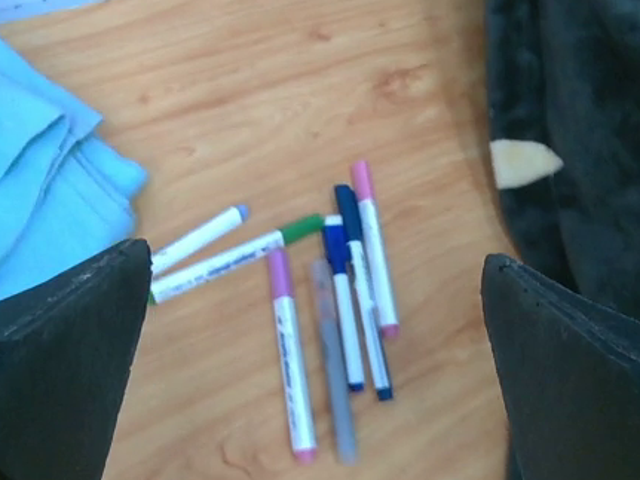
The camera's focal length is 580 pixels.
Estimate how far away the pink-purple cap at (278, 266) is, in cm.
35.8
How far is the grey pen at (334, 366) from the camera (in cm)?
33.4
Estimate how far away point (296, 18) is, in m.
0.472
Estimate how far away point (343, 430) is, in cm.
32.4
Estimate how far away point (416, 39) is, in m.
0.487
